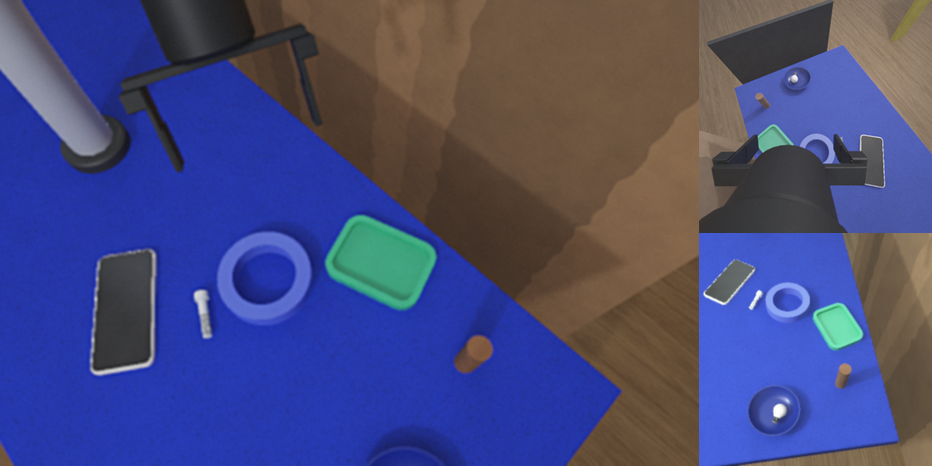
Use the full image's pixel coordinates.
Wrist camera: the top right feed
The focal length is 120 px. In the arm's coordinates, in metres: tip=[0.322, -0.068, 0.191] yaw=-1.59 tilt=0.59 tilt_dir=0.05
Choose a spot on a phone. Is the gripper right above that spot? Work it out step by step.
Phone: at (874, 159)
Going straight down, the gripper lands at: (805, 153)
Offset right in the image: about 0.211 m
Offset up in the image: about -0.020 m
Image right, in the arm's axes = (cos(yaw), sin(yaw)) = (cos(-1.59), sin(-1.59)) = (-0.019, -1.000)
Image up, in the arm's axes = (-sin(yaw), cos(yaw)) = (1.000, -0.019)
Move = offset right * image right + offset up * image up = 0.211 * (-0.019, -1.000) + (-0.020) * (1.000, -0.019) = (-0.024, -0.211) m
New position = tip + move = (0.322, -0.068) + (-0.024, -0.211) = (0.298, -0.279) m
Distance to move = sqrt((-0.024)^2 + (-0.211)^2) = 0.212 m
Lined up (within 0.02 m)? 0.212 >= 0.02, so no
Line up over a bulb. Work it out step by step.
Bulb: at (794, 78)
Going straight down, the gripper lands at: (805, 153)
Offset right in the image: about -0.039 m
Offset up in the image: about 0.274 m
Image right, in the arm's axes = (cos(yaw), sin(yaw)) = (cos(-1.59), sin(-1.59)) = (-0.019, -1.000)
Image up, in the arm's axes = (-sin(yaw), cos(yaw)) = (1.000, -0.019)
Move = offset right * image right + offset up * image up = -0.039 * (-0.019, -1.000) + 0.274 * (1.000, -0.019) = (0.275, 0.034) m
New position = tip + move = (0.322, -0.068) + (0.275, 0.034) = (0.597, -0.034) m
Distance to move = sqrt(0.275^2 + 0.034^2) = 0.277 m
Lined up already (within 0.02 m)? 0.277 >= 0.02, so no
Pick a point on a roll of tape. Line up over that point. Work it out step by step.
Roll of tape: at (824, 140)
Going straight down, the gripper lands at: (805, 153)
Offset right in the image: about 0.063 m
Offset up in the image: about 0.036 m
Image right, in the arm's axes = (cos(yaw), sin(yaw)) = (cos(-1.59), sin(-1.59)) = (-0.019, -1.000)
Image up, in the arm's axes = (-sin(yaw), cos(yaw)) = (1.000, -0.019)
Move = offset right * image right + offset up * image up = 0.063 * (-0.019, -1.000) + 0.036 * (1.000, -0.019) = (0.035, -0.064) m
New position = tip + move = (0.322, -0.068) + (0.035, -0.064) = (0.357, -0.132) m
Distance to move = sqrt(0.035^2 + (-0.064)^2) = 0.073 m
Lined up already (within 0.02 m)? 0.073 >= 0.02, so no
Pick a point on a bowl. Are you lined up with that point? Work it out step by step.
Bowl: at (801, 78)
Going straight down, the gripper lands at: (805, 153)
Offset right in the image: about -0.015 m
Offset up in the image: about 0.295 m
Image right, in the arm's axes = (cos(yaw), sin(yaw)) = (cos(-1.59), sin(-1.59)) = (-0.019, -1.000)
Image up, in the arm's axes = (-sin(yaw), cos(yaw)) = (1.000, -0.019)
Move = offset right * image right + offset up * image up = -0.015 * (-0.019, -1.000) + 0.295 * (1.000, -0.019) = (0.295, 0.009) m
New position = tip + move = (0.322, -0.068) + (0.295, 0.009) = (0.617, -0.059) m
Distance to move = sqrt(0.295^2 + 0.009^2) = 0.295 m
Lined up (within 0.02 m)? 0.295 >= 0.02, so no
